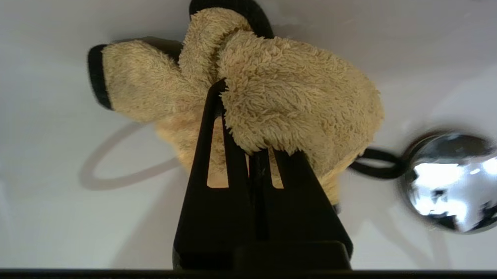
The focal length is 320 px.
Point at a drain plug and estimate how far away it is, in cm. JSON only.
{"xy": [461, 182], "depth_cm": 19.8}
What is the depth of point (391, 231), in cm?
21.4
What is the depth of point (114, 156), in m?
0.231
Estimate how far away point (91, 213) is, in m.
0.228
